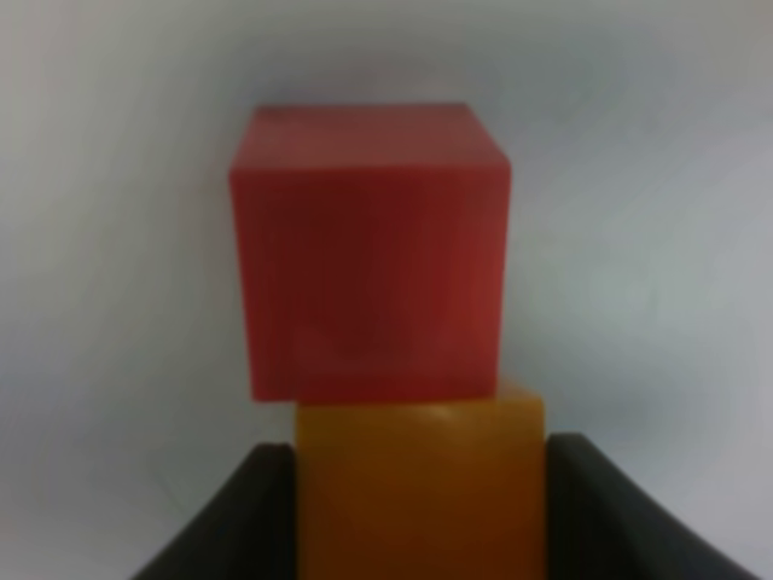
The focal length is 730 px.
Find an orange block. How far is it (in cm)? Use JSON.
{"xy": [420, 485], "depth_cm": 11.5}
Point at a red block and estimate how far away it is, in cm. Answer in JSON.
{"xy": [370, 249], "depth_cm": 10.6}
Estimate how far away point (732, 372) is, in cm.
17.6
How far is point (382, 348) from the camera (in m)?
0.112
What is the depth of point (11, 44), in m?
0.128
